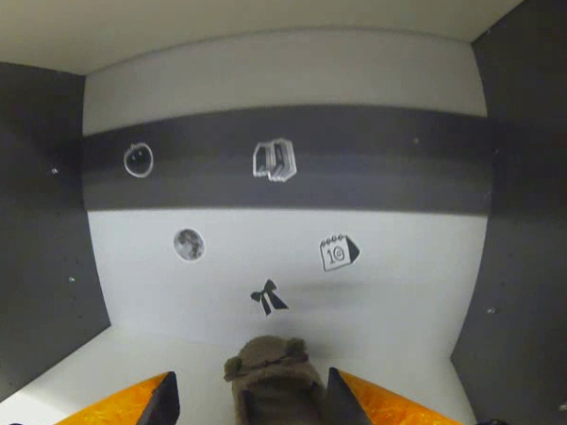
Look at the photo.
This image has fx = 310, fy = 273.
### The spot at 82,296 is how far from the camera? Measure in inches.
13.2 inches

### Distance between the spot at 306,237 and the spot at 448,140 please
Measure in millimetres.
198 millimetres

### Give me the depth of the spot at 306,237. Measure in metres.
0.321 metres

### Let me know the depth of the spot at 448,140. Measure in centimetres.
28.0 centimetres

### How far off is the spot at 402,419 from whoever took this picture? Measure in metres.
0.083 metres

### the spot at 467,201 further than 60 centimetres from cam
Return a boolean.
false

